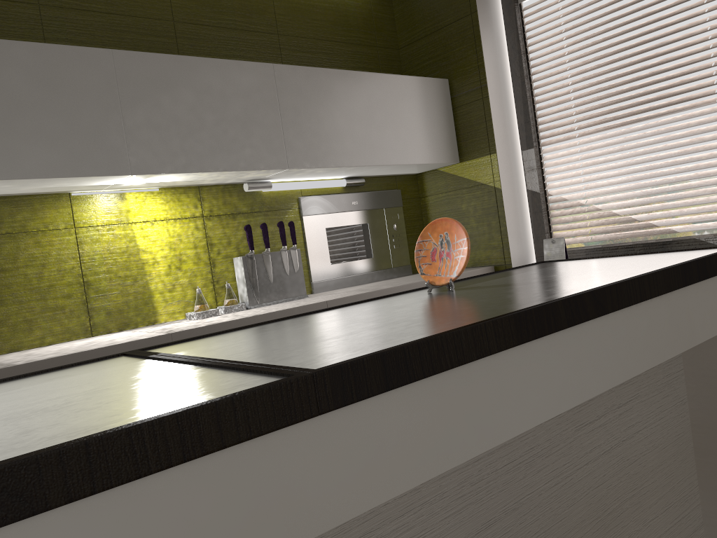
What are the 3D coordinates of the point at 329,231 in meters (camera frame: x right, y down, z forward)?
(-0.14, -0.18, 3.05)

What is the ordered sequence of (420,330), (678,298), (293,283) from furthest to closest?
(293,283), (678,298), (420,330)

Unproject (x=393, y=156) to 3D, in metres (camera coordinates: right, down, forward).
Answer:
(0.17, -0.53, 2.91)

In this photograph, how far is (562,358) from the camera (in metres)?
1.10

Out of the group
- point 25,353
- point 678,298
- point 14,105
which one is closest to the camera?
point 678,298

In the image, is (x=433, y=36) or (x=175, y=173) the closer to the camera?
(x=175, y=173)

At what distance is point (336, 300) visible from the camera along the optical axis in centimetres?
248

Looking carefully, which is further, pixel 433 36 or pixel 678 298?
pixel 433 36

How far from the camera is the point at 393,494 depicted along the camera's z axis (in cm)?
83

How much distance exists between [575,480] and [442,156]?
1979mm

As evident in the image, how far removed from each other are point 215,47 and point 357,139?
2.42 ft

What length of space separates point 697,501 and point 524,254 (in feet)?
4.94

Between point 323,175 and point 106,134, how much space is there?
1072mm

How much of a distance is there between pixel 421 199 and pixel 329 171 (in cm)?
84

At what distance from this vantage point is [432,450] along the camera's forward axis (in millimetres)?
881

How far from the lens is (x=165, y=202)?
254 cm

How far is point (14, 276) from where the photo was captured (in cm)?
218

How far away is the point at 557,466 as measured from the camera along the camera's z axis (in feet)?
4.64

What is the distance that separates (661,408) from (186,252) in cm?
184

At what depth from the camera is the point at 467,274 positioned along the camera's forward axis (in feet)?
9.81

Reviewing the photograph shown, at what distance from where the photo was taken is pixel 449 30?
3156 millimetres

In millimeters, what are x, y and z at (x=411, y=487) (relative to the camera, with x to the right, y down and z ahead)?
(73, 299, 852)
